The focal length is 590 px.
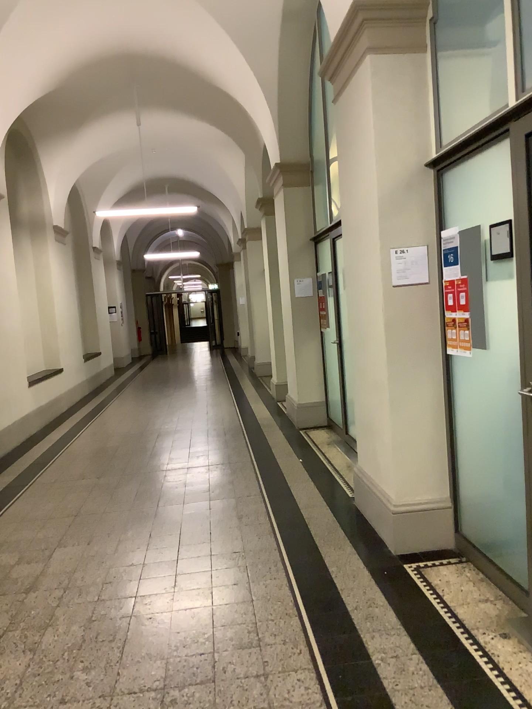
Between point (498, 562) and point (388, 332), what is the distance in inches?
52.8

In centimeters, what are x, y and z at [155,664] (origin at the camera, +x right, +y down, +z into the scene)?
(-46, 133, 245)

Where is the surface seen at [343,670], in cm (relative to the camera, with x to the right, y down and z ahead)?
(31, 129, 234)

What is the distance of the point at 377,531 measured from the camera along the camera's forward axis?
3594 mm

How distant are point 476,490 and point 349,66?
2.54 meters

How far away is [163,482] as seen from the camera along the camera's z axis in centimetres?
491

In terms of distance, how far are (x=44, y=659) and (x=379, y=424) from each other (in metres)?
2.04

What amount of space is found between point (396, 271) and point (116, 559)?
2354 millimetres

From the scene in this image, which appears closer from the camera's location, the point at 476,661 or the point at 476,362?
the point at 476,661

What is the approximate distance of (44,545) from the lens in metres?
3.83

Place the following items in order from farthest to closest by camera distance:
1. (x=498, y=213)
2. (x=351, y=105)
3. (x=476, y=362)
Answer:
(x=351, y=105) > (x=476, y=362) > (x=498, y=213)

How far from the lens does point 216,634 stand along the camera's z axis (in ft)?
8.69

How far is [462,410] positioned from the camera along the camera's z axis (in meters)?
3.41

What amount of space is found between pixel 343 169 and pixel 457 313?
1.15 m

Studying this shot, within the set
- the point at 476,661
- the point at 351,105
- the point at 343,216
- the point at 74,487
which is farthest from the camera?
the point at 74,487

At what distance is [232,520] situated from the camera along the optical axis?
399 cm

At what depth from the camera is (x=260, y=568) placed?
10.7 feet

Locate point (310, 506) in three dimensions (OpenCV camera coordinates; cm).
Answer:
(32, 113, 415)

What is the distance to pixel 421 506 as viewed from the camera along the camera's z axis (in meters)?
3.39

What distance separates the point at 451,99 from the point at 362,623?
2.77 m

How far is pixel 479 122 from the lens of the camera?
266cm

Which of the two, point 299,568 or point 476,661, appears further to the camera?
point 299,568
